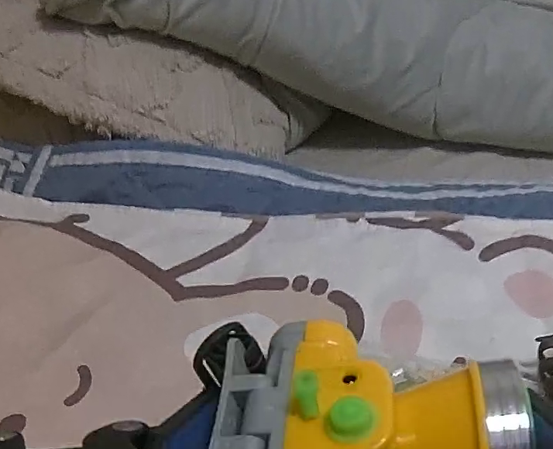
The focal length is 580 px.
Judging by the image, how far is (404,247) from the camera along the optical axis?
42.9 centimetres

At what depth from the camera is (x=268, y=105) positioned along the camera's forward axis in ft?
1.906

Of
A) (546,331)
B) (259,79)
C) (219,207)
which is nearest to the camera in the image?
(546,331)

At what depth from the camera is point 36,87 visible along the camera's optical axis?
49.4 centimetres

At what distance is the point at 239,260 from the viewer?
445 mm

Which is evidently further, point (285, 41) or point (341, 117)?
point (341, 117)

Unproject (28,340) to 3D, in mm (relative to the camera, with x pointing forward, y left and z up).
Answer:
(377, 177, -77)

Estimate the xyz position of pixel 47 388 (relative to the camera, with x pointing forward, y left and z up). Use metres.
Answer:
(0.349, 0.153, -0.103)

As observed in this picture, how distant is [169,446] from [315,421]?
3.1 centimetres

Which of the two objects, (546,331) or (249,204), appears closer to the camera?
(546,331)

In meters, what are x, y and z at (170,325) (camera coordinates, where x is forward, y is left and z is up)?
(0.398, 0.076, -0.069)

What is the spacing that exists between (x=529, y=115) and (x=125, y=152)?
401mm

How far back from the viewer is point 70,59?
503mm

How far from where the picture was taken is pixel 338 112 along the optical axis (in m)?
0.688

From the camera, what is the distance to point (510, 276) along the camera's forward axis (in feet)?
1.306

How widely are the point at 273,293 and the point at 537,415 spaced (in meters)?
0.310

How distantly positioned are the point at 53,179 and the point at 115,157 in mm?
64

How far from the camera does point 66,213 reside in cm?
48.0

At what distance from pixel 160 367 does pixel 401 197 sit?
0.860ft

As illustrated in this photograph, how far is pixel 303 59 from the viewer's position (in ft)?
1.777

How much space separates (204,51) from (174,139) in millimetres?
108

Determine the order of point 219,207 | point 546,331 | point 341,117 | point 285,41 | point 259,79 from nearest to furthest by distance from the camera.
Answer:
point 546,331
point 219,207
point 285,41
point 259,79
point 341,117

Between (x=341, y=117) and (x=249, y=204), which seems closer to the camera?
(x=249, y=204)
